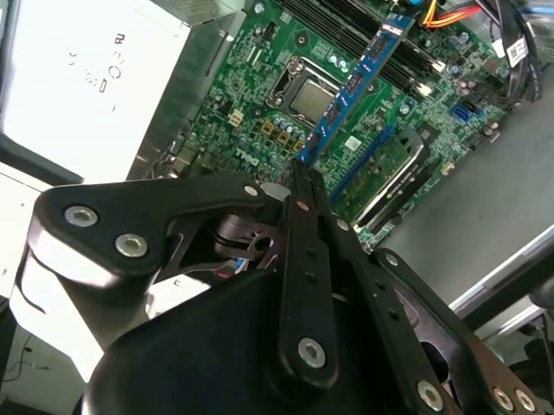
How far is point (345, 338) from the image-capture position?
8.4 cm

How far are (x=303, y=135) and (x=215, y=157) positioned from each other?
0.305 feet

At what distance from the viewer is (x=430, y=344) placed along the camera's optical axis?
0.341ft

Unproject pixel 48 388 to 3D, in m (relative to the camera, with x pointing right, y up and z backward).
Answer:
(-1.293, -1.022, -1.953)

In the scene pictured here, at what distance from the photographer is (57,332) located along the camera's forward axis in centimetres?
7.9

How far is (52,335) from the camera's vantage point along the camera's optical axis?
8.2 cm

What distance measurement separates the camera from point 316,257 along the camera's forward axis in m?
0.097

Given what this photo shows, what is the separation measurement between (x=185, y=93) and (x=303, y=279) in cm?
21.9

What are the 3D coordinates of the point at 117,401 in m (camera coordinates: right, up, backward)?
(-0.023, -0.028, -0.051)

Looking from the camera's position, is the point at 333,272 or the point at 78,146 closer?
the point at 333,272

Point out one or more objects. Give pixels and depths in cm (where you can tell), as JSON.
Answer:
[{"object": "motherboard", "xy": [259, 103], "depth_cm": 32.9}, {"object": "ram", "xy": [351, 80]}]

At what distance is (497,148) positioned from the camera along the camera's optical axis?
0.309 metres

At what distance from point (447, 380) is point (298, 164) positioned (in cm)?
10.2

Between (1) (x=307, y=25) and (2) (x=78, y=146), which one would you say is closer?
(2) (x=78, y=146)

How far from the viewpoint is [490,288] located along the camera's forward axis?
0.231 m

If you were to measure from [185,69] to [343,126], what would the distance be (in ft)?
0.569

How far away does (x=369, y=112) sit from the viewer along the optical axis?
32.8 centimetres

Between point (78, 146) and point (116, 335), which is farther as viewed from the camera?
point (78, 146)
